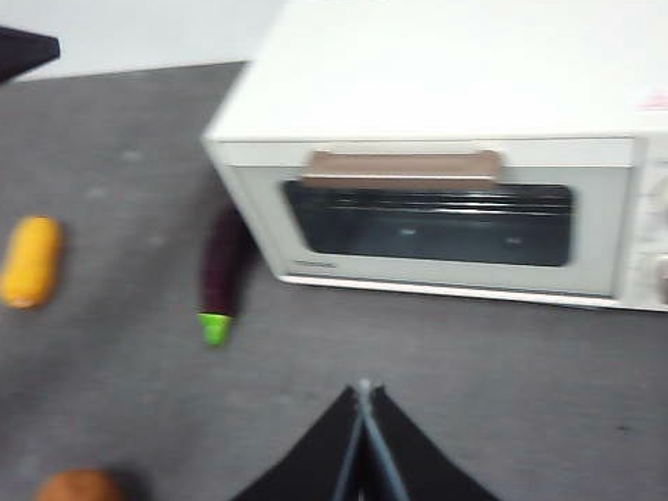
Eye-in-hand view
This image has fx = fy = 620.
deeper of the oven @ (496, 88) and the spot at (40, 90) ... spot at (40, 90)
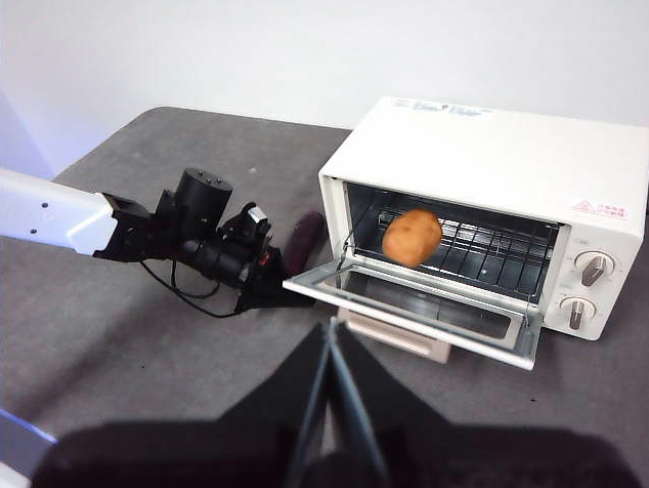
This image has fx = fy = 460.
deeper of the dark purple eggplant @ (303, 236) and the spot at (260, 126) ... spot at (260, 126)
